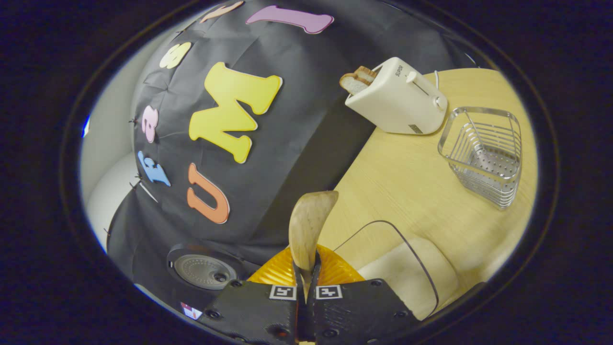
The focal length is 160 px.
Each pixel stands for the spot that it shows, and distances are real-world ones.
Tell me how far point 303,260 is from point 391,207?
0.26m

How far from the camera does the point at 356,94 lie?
0.32 meters

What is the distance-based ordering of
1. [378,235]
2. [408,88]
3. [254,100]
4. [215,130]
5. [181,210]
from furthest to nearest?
1. [181,210]
2. [215,130]
3. [254,100]
4. [378,235]
5. [408,88]

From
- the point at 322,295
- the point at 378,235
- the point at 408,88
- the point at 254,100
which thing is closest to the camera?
the point at 322,295

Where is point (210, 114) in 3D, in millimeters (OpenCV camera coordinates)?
(-339, -294, 434)

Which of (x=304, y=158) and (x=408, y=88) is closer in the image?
(x=408, y=88)

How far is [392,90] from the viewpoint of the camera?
19.1 centimetres

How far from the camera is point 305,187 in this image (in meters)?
0.59

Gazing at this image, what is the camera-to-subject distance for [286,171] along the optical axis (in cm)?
54.9

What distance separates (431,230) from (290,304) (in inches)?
9.04

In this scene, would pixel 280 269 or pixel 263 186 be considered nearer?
pixel 280 269

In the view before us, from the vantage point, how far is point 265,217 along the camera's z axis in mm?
684

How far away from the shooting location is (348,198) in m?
0.45

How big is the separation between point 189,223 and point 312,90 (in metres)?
1.04

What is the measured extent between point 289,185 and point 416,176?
42.8cm

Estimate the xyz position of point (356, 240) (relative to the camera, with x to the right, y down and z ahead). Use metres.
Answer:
(0.118, 0.138, 0.326)

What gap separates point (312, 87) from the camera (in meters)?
0.38

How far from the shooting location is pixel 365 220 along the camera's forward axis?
0.34m

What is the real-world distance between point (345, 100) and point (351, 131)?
0.12 meters

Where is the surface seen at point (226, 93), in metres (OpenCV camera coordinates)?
(-0.261, -0.352, 0.391)

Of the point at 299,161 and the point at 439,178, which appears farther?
the point at 299,161

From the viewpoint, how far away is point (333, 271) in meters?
0.09

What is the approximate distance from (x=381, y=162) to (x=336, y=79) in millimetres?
313
